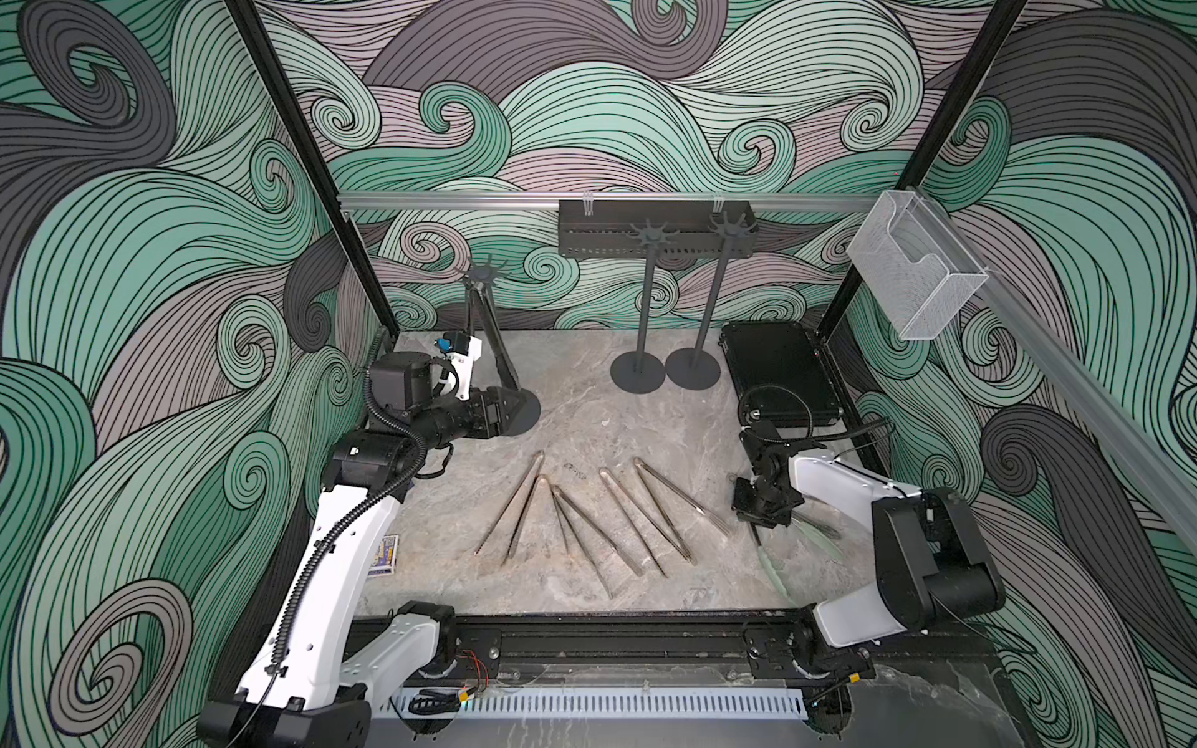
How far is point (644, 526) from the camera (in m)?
0.90
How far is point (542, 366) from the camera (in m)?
1.18
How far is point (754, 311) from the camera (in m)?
1.24
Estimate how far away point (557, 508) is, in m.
0.90
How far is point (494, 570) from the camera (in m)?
0.84
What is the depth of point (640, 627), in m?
0.78
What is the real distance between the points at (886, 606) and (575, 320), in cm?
93.5
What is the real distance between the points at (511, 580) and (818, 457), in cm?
56.6
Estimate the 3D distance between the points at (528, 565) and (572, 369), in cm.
48.7
